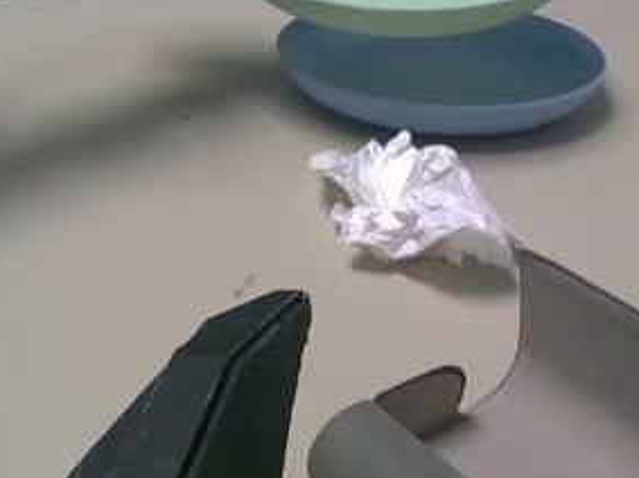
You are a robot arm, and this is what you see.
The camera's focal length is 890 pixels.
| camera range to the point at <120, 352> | 32.1 centimeters. |
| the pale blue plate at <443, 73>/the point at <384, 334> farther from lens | The pale blue plate at <443, 73>. |
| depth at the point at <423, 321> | 33.5 centimeters. |
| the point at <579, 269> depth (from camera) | 36.7 centimeters. |
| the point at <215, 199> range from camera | 41.9 centimeters. |
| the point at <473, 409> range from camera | 28.6 centimeters. |
